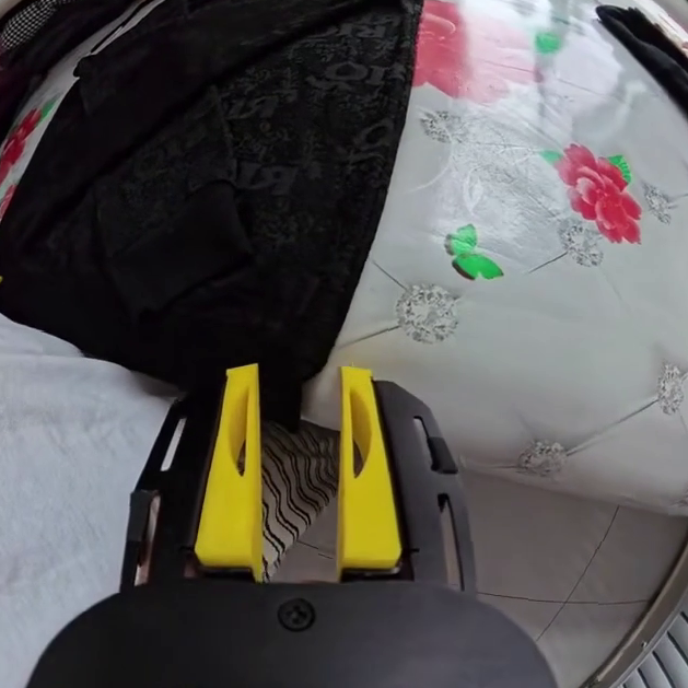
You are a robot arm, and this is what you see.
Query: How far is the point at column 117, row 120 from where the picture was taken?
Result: 273 millimetres
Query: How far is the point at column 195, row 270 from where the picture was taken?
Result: 216 millimetres
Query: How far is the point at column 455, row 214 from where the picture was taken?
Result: 204 millimetres
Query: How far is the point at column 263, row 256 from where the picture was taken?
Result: 212 millimetres
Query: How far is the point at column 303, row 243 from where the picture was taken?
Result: 210 millimetres
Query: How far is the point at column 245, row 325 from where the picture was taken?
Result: 210 millimetres
